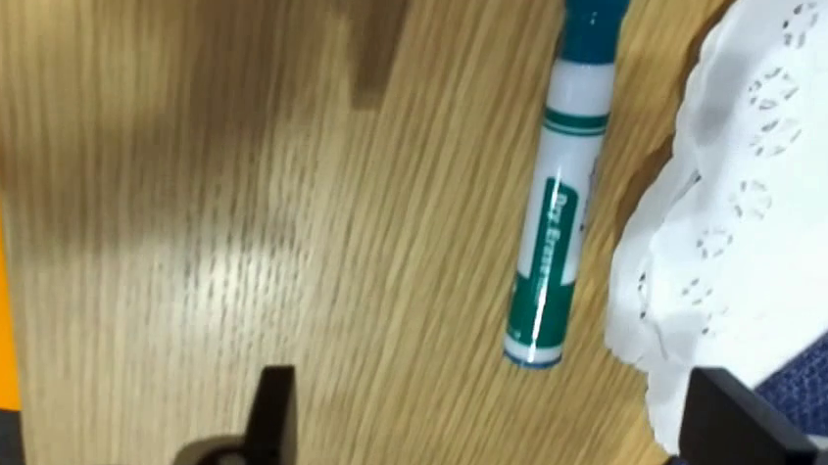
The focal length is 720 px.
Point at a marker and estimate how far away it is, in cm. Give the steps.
Pixel: (553, 212)
Edges: (536, 154), (596, 165)
Size in pixels = sqrt((596 - 536)^2 + (165 - 154)^2) = 61 px
Actual size: about 1.7 cm
Depth = focal length * actual size / size in pixels = 720 * 1.7 / 61 = 20.1 cm
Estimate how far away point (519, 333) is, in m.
0.231
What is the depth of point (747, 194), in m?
0.214
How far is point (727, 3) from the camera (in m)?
0.184
